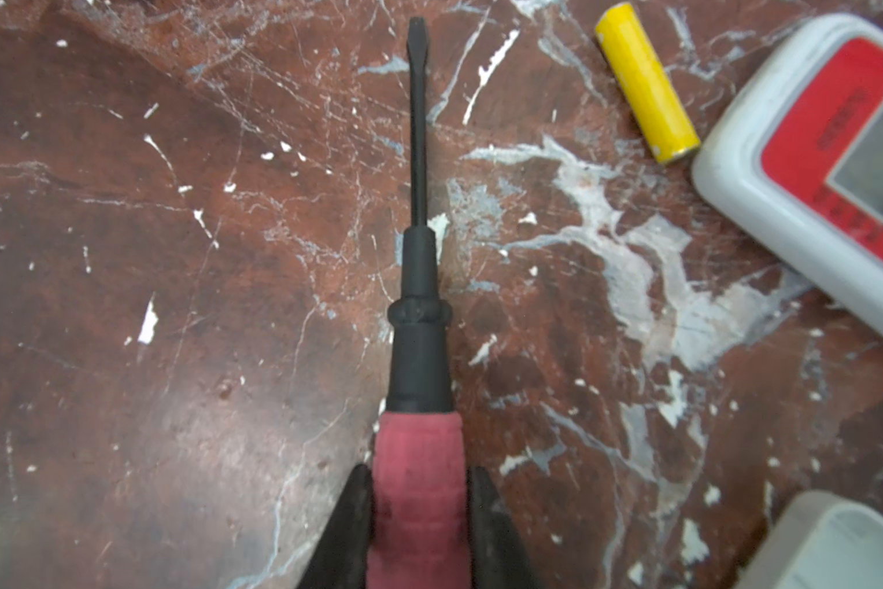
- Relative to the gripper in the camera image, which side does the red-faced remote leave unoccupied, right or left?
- Left.
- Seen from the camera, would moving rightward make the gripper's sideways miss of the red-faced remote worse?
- No.
